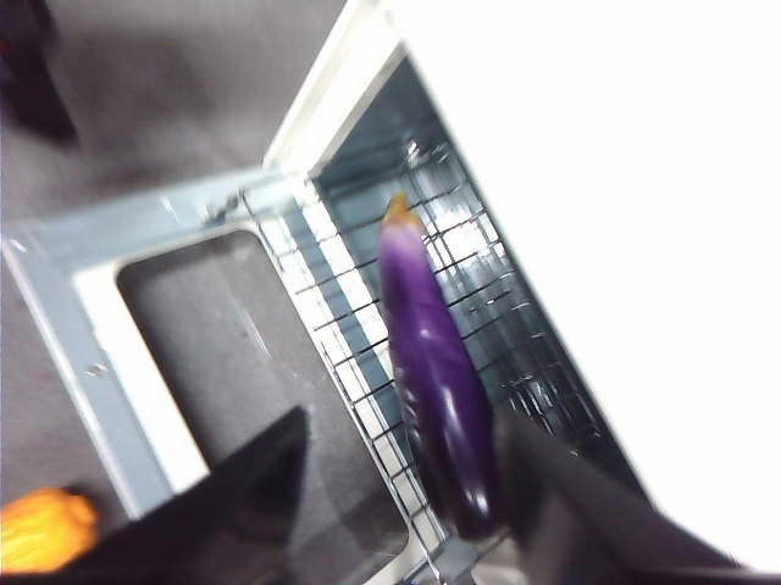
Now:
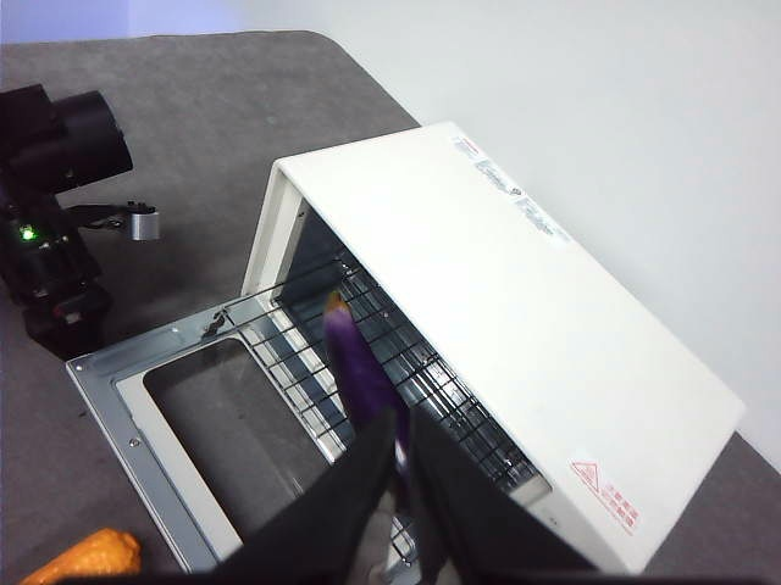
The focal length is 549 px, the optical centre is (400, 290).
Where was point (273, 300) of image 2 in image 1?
[309, 181]
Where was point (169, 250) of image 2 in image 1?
[165, 68]
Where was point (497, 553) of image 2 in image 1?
on the gripper
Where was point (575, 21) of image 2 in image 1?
out of view
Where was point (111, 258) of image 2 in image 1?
[79, 67]
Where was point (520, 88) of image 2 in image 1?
out of view
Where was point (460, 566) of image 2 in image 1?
on the gripper
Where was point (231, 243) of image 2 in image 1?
[254, 73]
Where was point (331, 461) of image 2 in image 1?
[356, 416]
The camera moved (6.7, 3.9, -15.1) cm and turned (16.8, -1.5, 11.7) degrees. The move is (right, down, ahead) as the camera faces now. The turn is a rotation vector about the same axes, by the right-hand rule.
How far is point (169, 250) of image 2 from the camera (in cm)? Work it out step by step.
Same point in image 1: (165, 68)
Lens distortion: small
Corrected for the turn = (165, 68) rotated by (-16.8, 1.5, -11.7) degrees = (173, 286)
Shift in y = 286 - 250 = 36 px
Pixels from centre = 286 - 290 = -4 px
Depth = (focal length * move down - pixels from centre * move ahead) / shift = (549 * 3.9 - (-4) * (-15.1)) / 36 = (2141.1 - 60.4) / 36 = 2080.7 / 36 = 57.8 cm
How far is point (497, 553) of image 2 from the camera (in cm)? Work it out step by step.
Same point in image 1: it moves with the camera, so can't triangulate
Estimated depth ~ 6.8 cm
